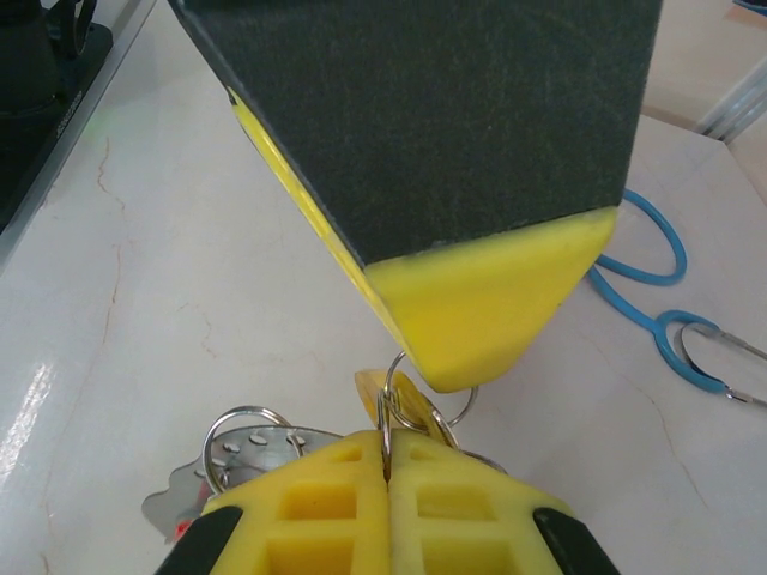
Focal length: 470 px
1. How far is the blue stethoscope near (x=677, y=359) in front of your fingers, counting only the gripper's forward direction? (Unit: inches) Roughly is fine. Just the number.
9
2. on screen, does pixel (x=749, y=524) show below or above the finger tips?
below
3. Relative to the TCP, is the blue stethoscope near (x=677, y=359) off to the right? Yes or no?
yes
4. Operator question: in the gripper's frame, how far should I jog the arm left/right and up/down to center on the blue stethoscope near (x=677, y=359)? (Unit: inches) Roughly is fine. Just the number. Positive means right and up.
(9, -5)
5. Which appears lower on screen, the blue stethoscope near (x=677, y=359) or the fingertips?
the fingertips
